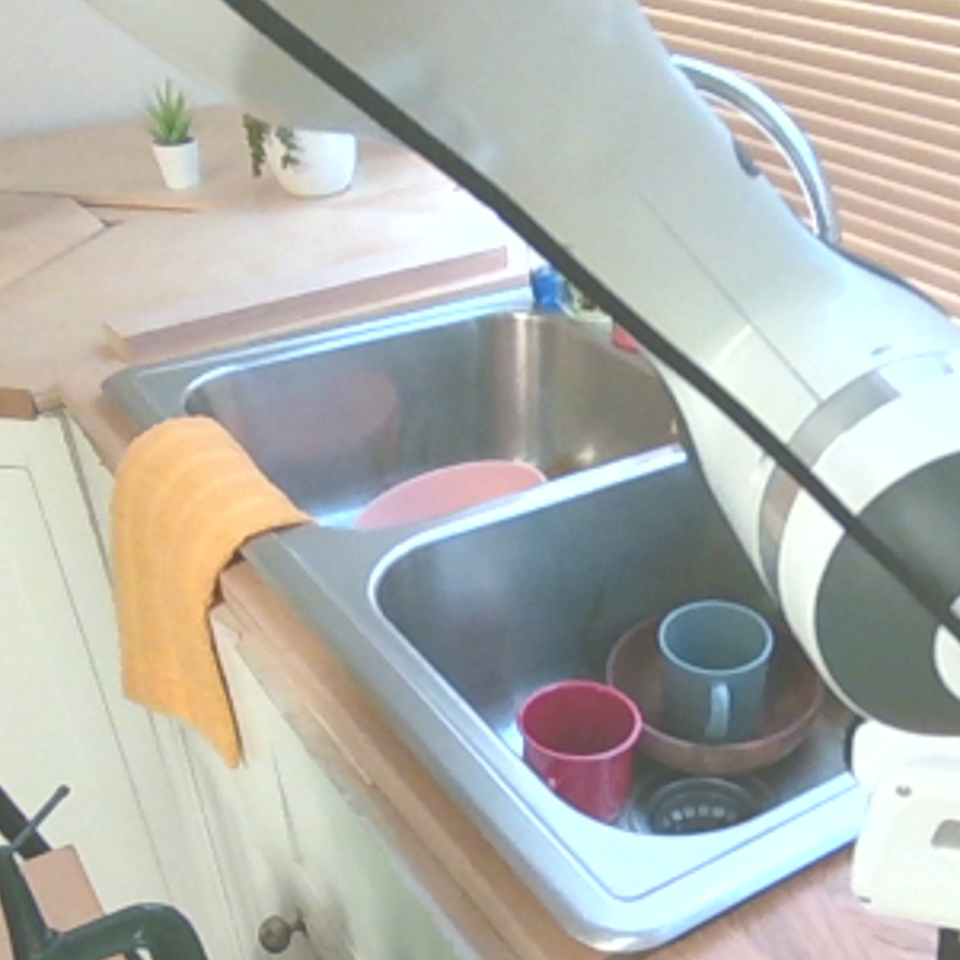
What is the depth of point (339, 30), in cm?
22.1
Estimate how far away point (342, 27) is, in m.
0.220
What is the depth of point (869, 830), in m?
0.450
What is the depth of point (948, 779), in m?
0.427
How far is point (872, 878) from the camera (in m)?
0.461
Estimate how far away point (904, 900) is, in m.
0.462
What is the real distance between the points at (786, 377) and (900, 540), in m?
0.085
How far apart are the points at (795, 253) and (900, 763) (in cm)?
17.2
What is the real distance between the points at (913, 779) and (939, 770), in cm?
1.0
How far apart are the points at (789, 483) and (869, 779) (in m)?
0.149
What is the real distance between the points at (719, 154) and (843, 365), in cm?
7.0
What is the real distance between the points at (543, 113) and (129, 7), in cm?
12.0
